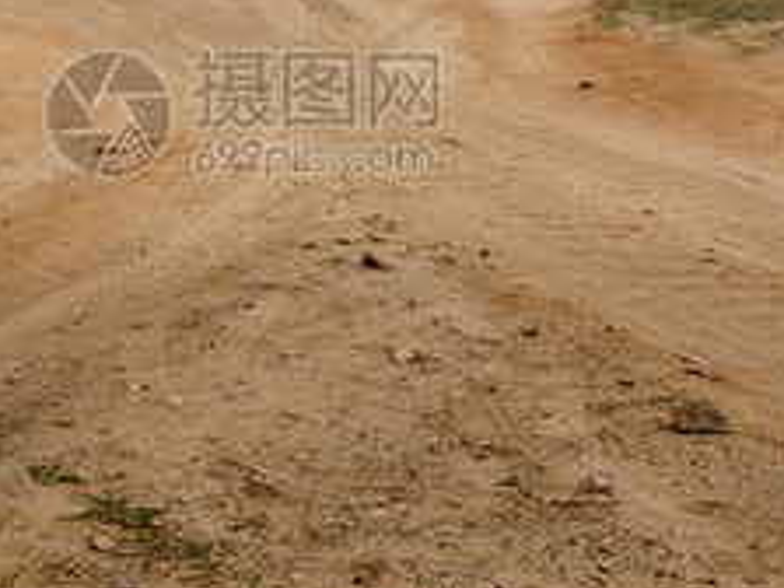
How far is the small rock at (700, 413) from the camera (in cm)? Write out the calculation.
Edge pixels: (671, 423), (730, 423)
Actual span ≈ 33.1 cm
Span in pixels = 730 - 671 = 59 px
Focal length ≈ 1430 px
Depth = focal length · actual span / span in pixels = 1430 · 33.1 / 59 = 802.3 cm
